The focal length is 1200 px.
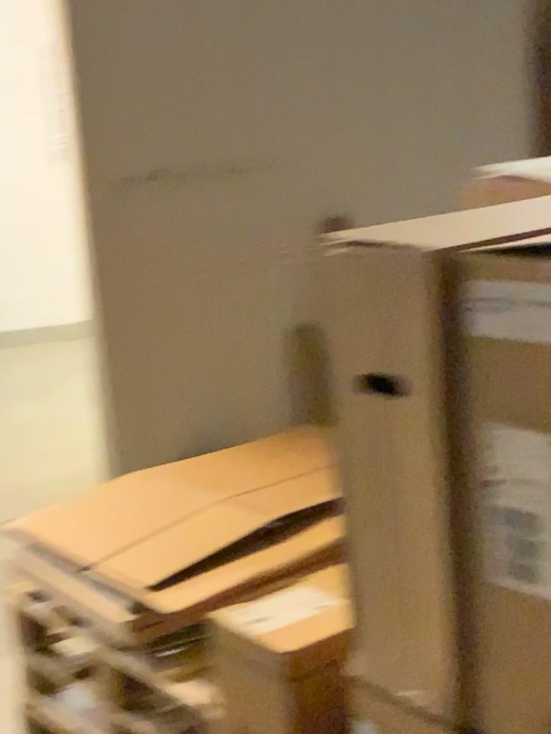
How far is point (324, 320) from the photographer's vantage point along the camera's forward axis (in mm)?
3522

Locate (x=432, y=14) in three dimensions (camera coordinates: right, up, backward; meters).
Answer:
(0.45, 1.02, -3.55)

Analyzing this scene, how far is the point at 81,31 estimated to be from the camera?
10.7 ft

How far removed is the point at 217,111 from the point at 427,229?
6.63 feet

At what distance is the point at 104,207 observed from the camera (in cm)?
334

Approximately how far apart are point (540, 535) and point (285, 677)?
58 cm

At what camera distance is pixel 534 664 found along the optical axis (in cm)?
149

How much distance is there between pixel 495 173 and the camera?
1.88m

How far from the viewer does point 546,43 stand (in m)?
3.63

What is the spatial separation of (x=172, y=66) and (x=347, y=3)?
1.79 feet

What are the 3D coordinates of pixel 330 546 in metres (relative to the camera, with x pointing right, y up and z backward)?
(0.11, -0.36, -2.43)

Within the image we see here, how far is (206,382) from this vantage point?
348 cm

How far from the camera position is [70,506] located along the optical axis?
268 centimetres

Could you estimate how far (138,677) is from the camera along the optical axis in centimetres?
250

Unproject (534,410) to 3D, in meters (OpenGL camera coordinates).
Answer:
(0.30, -0.05, -1.42)
